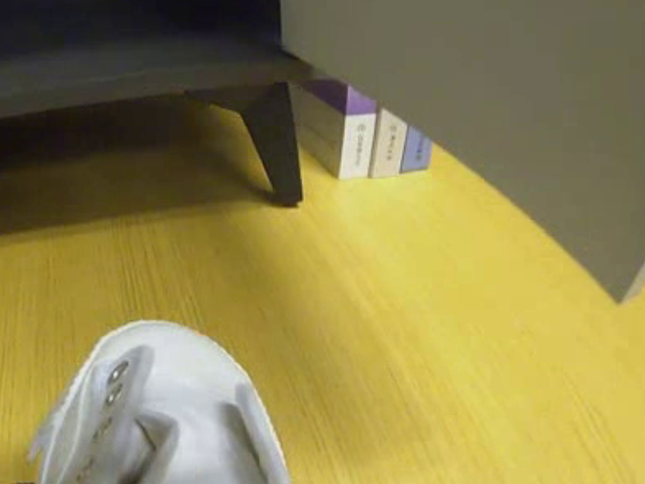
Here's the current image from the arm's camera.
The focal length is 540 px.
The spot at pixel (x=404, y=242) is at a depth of 39.3 cm.
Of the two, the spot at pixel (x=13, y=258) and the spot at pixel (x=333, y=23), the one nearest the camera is the spot at pixel (x=333, y=23).
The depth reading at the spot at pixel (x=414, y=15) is 21.3 cm.
